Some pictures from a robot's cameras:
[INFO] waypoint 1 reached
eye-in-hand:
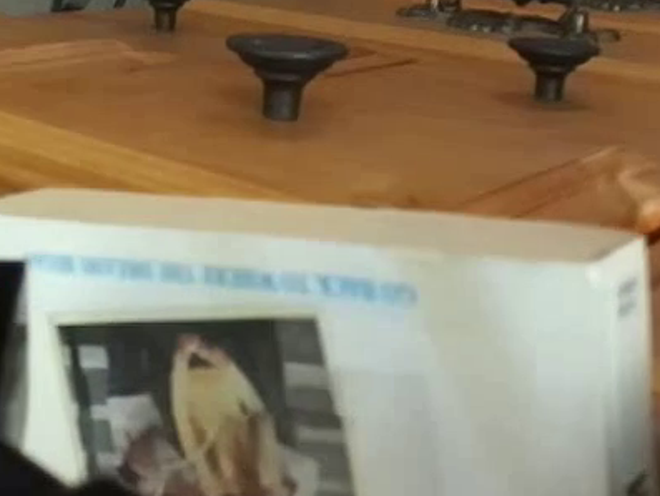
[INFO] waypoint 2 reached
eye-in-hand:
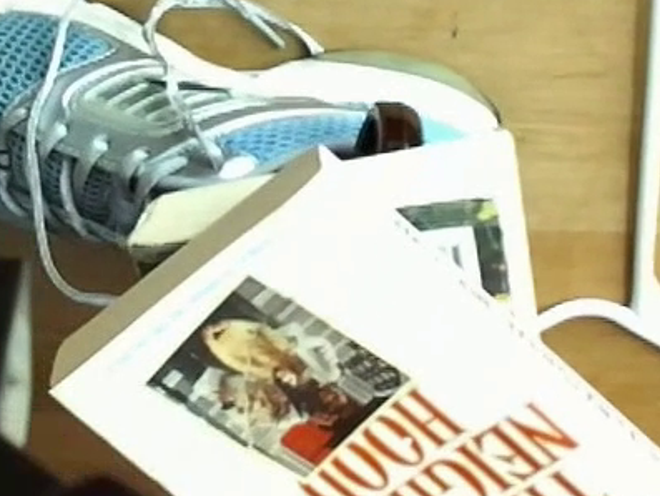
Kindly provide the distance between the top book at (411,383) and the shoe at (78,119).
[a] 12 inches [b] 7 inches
b
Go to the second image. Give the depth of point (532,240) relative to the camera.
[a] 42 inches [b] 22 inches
b
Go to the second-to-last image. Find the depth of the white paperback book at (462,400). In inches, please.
6 inches
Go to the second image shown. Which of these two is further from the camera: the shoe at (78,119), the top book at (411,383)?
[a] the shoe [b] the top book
a
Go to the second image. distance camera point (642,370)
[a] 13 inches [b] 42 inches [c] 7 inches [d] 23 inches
d
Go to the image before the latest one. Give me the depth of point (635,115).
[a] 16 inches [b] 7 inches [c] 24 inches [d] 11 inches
a
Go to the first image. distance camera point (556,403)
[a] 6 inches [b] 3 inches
a
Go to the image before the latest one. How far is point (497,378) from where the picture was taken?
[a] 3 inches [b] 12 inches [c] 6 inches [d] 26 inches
c
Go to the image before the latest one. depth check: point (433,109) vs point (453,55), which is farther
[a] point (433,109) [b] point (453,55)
b
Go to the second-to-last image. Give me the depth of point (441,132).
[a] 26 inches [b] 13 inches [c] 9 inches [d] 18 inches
b
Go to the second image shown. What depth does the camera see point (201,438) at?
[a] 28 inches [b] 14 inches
b
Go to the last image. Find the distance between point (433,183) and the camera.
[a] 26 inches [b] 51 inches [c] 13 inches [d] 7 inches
c
